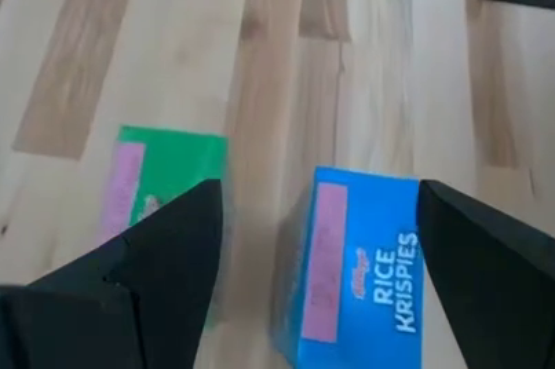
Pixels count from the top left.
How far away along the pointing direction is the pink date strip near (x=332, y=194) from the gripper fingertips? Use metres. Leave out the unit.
0.050
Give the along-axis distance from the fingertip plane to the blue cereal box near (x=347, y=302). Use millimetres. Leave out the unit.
25
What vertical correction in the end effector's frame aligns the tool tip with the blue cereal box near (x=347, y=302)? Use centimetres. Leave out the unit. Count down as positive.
5.4
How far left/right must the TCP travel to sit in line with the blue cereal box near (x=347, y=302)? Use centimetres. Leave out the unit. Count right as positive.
1.3
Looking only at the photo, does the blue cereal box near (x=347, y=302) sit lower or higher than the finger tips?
lower
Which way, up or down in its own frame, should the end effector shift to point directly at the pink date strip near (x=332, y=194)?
down
